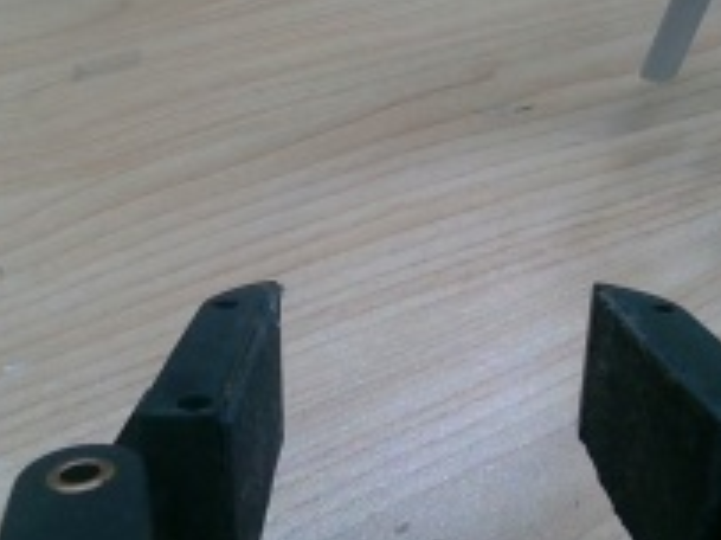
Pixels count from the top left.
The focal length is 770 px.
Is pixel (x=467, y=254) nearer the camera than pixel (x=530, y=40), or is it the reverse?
pixel (x=467, y=254)

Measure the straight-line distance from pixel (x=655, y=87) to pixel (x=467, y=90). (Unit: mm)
62 mm

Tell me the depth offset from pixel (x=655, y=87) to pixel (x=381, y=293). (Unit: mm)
-70 mm

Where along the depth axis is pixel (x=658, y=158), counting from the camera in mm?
220 mm

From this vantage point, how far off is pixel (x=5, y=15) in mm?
261 mm

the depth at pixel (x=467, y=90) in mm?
241 mm

